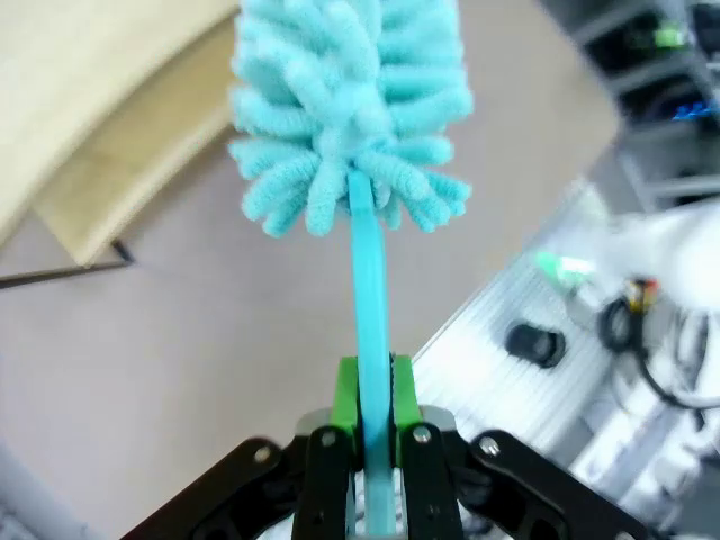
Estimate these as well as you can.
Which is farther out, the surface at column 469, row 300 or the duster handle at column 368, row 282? surface at column 469, row 300
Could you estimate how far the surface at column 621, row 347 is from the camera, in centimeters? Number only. 87.4
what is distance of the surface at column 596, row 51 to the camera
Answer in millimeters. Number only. 1585
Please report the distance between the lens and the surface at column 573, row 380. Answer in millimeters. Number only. 852
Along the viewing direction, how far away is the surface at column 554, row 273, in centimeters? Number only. 80.1
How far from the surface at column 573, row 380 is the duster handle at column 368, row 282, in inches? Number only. 36.3
